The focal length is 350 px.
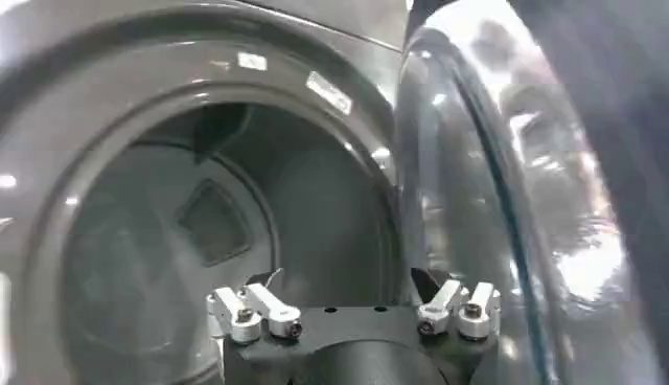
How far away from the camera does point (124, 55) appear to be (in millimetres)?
308

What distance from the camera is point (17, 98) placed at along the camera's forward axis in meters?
0.253

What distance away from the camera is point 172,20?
1.086 feet

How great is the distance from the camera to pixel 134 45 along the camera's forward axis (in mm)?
314

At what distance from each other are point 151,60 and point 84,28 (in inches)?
2.12

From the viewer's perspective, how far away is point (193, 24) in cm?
34.5

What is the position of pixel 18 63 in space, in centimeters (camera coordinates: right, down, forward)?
(-23.3, -9.6, 25.5)

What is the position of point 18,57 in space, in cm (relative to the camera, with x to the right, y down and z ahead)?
(-23.3, -10.1, 25.6)

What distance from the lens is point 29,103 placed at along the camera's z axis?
258 mm

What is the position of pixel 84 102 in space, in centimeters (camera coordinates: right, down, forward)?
(-20.3, -7.4, 28.0)

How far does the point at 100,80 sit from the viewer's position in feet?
0.957

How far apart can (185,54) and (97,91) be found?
9.1 cm

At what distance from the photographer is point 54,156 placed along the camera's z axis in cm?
25.9

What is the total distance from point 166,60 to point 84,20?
0.220 ft

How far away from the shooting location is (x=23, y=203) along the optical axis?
24.2 centimetres
